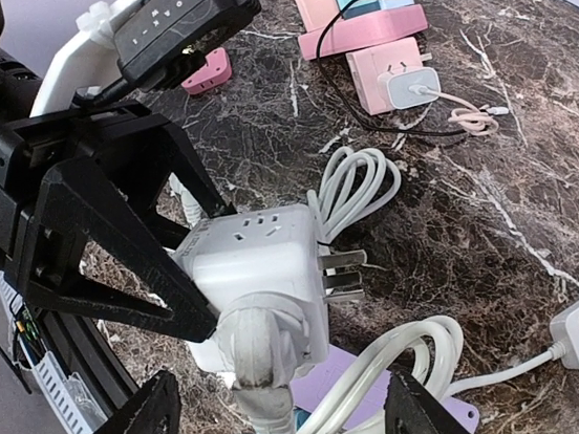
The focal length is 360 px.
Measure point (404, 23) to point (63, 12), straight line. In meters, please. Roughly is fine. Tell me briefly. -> Looks like 0.52m.
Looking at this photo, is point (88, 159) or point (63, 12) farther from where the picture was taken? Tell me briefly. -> The farther one is point (63, 12).
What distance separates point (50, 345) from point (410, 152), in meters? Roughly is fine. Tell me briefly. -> roughly 0.46m
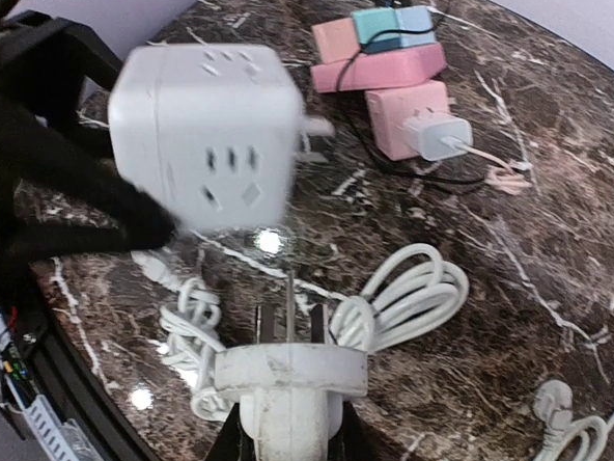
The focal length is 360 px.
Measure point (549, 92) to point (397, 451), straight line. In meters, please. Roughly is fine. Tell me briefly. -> Looks like 0.42m.
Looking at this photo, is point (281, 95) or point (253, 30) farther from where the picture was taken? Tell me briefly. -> The farther one is point (253, 30).
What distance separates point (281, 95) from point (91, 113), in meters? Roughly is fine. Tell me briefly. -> roughly 0.48m
